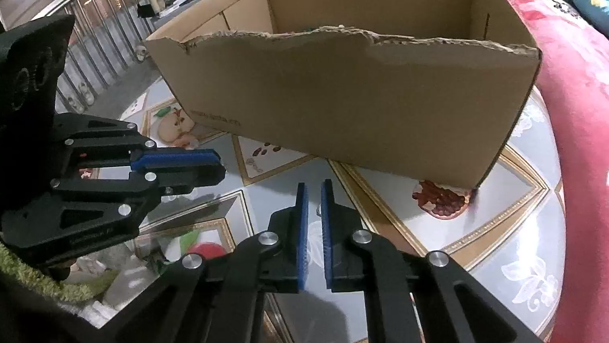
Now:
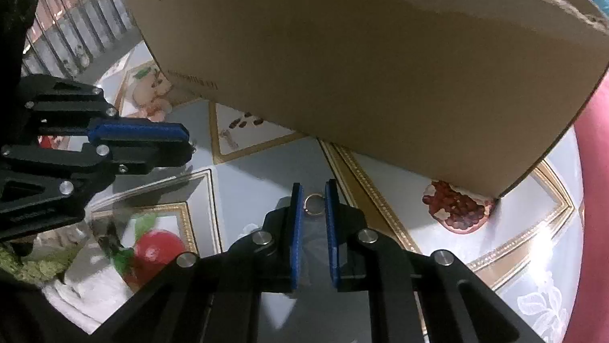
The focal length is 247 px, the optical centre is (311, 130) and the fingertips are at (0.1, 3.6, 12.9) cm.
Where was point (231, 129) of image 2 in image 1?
[254, 157]
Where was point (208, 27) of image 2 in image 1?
[232, 79]
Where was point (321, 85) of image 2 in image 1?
[324, 119]
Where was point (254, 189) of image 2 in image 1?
[280, 202]
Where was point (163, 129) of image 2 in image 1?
[198, 155]
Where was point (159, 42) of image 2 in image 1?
[183, 87]
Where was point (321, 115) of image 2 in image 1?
[327, 141]
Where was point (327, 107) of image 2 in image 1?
[331, 134]
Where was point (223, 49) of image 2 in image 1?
[244, 95]
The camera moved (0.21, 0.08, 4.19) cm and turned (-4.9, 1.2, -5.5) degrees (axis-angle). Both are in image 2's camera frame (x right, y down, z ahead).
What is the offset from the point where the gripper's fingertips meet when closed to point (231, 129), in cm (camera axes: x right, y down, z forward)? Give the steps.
Match in image 1: (254, 157)
Lens distortion: too large to triangulate
Estimated depth ≈ 17.4 cm
Right of the camera ≈ -5.9 cm
Down from the camera ≈ 0.0 cm
From the fingertips = (right, down, depth) − fingertips = (-5.9, 0.0, 17.4) − (0.1, 3.6, 12.9) = (-6.0, -3.6, 4.5) cm
Between the fingers? no
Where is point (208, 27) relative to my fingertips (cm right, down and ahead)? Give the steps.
Match in image 1: (232, 79)
Lens distortion: too large to triangulate
Estimated depth ≈ 12.1 cm
Right of the camera ≈ -5.7 cm
Down from the camera ≈ -5.7 cm
From the fingertips = (right, down, depth) − fingertips = (-5.7, -5.7, 12.1) − (0.1, 3.6, 12.9) = (-5.8, -9.3, -0.8) cm
Between the fingers? no
